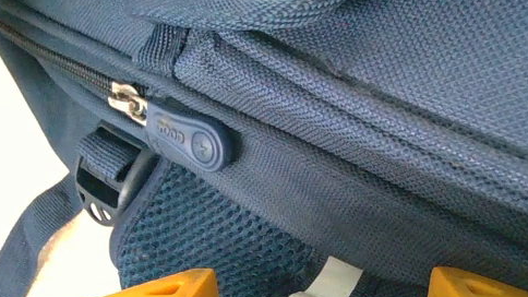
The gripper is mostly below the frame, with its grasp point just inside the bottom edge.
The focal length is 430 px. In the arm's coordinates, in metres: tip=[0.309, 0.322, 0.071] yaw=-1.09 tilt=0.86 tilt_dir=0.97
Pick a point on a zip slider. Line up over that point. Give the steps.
Zip slider: at (126, 101)
Where the gripper would land: (366, 282)
Gap right in the picture ≈ -0.064 m
Gap up in the picture ≈ 0.051 m
Picture right, in the arm's axes = (cos(yaw), sin(yaw)) = (cos(-1.09), sin(-1.09)) = (0.462, -0.887)
Picture up, in the arm's axes = (-sin(yaw), cos(yaw)) = (0.887, 0.462)
Move = gap right × picture right + gap up × picture up = -0.064 × (0.462, -0.887) + 0.051 × (0.887, 0.462) = (0.016, 0.080) m
Goal = tip + move = (0.309, 0.322) + (0.016, 0.080) = (0.325, 0.402) m
Distance to move = √(0.016² + 0.080²) = 0.082 m
Lined up before the move (within 0.02 m)? 0.082 ≥ 0.02, so no
